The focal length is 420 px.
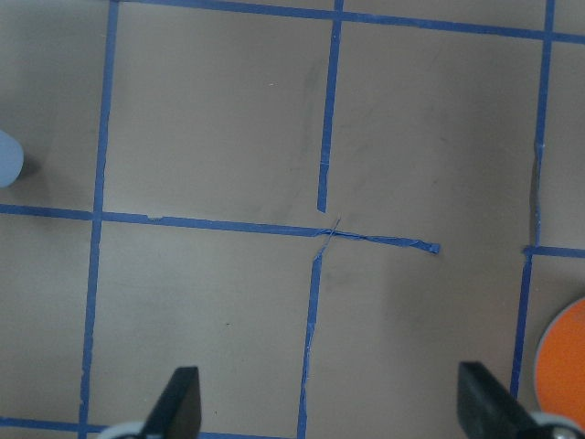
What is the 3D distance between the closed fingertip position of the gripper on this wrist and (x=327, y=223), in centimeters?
31.2

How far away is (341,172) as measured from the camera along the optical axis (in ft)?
1.524

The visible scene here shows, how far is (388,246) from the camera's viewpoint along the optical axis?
46.9 cm

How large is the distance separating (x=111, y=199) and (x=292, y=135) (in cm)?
20.8

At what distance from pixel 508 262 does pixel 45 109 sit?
1.753ft

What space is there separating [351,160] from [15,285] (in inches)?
15.41

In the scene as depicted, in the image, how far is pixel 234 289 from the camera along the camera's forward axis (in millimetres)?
467

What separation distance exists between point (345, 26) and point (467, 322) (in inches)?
13.87

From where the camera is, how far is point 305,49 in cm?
45.9

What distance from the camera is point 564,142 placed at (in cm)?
46.9

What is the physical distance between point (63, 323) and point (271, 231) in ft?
0.816

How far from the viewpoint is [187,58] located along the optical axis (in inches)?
17.97

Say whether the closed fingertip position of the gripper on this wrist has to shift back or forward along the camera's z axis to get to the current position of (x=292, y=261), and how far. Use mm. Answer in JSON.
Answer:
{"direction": "forward", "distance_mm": 307}

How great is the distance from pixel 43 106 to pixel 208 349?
319mm

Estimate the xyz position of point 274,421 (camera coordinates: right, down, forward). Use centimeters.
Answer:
(-2.1, 22.4, 47.4)

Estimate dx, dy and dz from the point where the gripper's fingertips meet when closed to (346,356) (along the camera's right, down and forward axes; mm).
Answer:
(47, 93, 313)

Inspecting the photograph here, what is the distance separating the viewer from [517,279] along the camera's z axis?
0.474 meters

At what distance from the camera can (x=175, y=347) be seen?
0.468m

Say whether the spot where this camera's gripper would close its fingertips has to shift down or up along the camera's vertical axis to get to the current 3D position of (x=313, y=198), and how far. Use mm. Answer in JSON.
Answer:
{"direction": "up", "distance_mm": 83}

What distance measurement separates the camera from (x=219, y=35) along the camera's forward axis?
45.6 cm

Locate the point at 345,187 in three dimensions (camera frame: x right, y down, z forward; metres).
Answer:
(0.057, -0.037, 0.465)

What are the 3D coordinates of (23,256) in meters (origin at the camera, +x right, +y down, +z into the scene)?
(-0.295, 0.039, 0.461)
